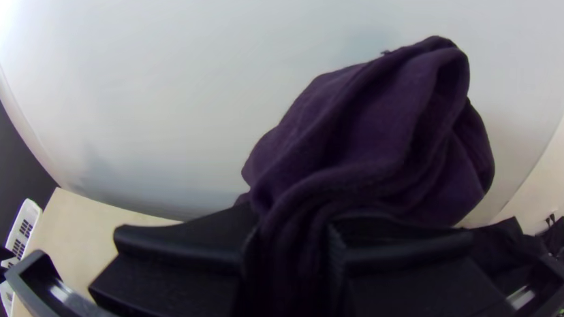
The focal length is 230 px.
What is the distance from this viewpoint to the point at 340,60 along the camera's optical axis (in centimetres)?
26.5

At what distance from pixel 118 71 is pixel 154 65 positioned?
93 mm

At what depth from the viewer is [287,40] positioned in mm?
257

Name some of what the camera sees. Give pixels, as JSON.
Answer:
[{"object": "t-shirt", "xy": [377, 131]}]

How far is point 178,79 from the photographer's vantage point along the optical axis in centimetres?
32.1

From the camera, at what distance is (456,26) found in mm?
192

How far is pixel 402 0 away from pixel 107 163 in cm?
78.0

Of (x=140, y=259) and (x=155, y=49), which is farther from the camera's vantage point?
(x=155, y=49)

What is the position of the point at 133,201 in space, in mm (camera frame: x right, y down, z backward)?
(-528, 162, -701)

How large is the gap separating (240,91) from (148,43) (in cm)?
16.7

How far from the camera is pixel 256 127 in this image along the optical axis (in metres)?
0.368

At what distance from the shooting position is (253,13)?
23.6cm

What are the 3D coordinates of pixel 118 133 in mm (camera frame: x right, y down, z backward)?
(-383, -48, -446)

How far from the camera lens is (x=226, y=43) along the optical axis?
0.270 m

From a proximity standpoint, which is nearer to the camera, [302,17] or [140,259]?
[140,259]

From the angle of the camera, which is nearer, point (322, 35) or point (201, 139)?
point (322, 35)

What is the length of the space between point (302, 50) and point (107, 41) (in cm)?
33.1

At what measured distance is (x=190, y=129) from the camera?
0.397 meters
